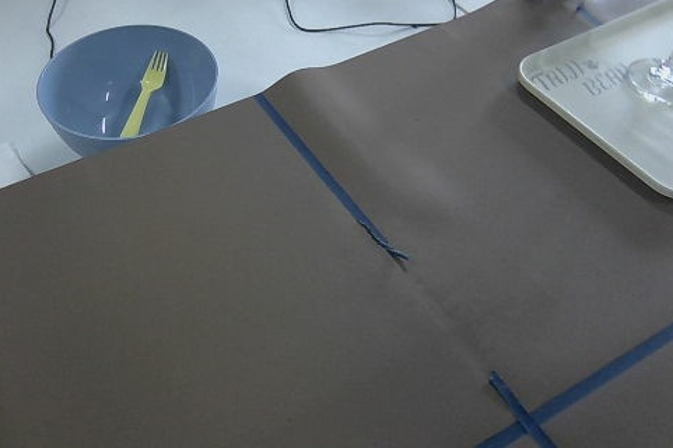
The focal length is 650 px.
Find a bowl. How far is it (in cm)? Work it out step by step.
Pixel: (87, 88)
Edge pixels: (43, 112), (208, 51)
Span in pixels = √((208 - 43)² + (112 - 51)²) = 176 px
Actual span ≈ 19.1 cm
Distance = focal length × actual span / span in pixels = 650 × 19.1 / 176 = 70.5 cm
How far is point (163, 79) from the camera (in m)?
0.759
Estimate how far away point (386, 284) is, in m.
0.513
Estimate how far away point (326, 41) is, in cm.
89.0
